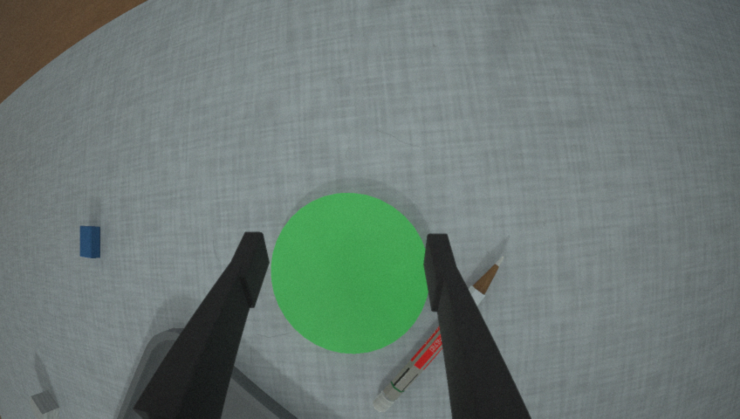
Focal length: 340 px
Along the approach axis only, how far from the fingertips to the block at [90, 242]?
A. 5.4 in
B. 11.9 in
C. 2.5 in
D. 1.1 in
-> C
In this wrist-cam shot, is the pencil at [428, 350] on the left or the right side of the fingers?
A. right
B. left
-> A
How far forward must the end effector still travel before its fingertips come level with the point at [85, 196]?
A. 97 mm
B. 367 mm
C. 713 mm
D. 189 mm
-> A
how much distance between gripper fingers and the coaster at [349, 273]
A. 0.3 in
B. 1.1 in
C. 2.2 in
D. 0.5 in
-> C
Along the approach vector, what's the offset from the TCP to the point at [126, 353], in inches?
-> 0.6 in.
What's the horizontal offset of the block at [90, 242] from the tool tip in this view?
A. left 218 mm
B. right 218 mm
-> A
